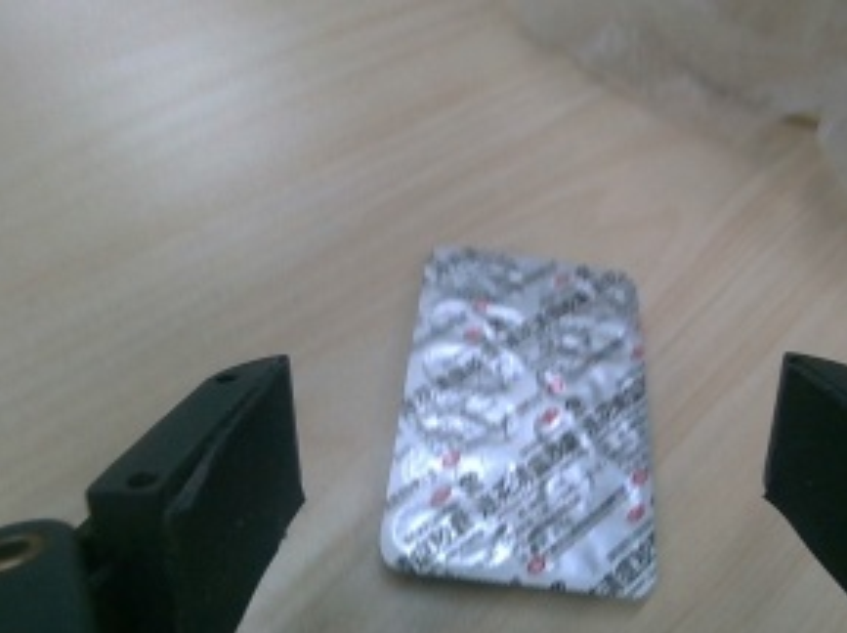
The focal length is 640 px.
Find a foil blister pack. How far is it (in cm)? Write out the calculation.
Pixel: (526, 426)
Edge pixels: (402, 406), (649, 435)
Size in pixels = √((649 - 402)² + (435 - 406)²) = 249 px
Actual size ≈ 5.8 cm
Depth = focal length × actual size / size in pixels = 640 × 5.8 / 249 = 14.9 cm
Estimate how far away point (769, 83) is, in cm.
21.3
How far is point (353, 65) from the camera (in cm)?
22.1
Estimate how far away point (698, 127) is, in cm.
22.5
